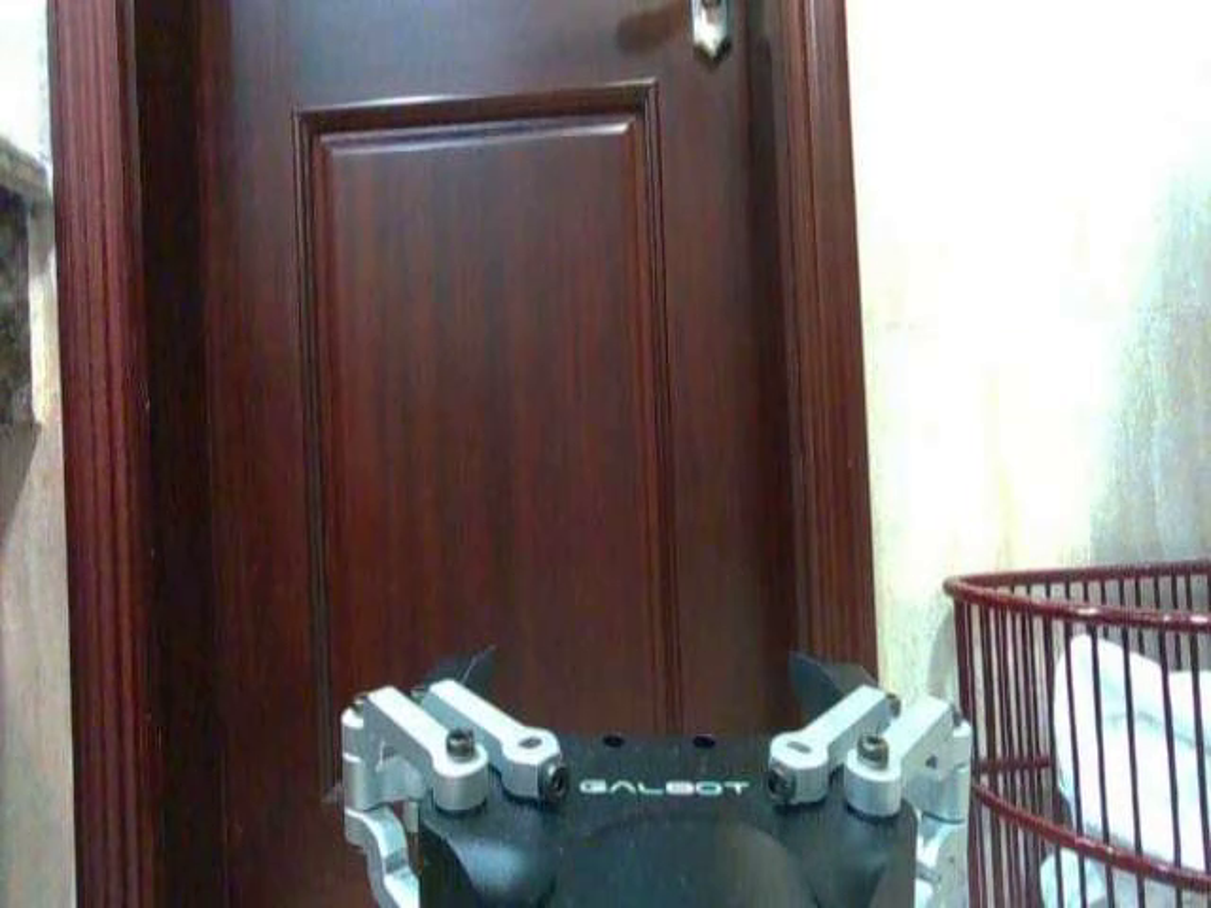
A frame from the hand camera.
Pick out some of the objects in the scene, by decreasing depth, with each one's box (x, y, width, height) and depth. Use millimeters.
1. brown wooden door: [201, 0, 592, 904], 747 mm
2. red wire basket: [944, 560, 267, 346], 488 mm
3. white towel: [1052, 636, 159, 234], 486 mm

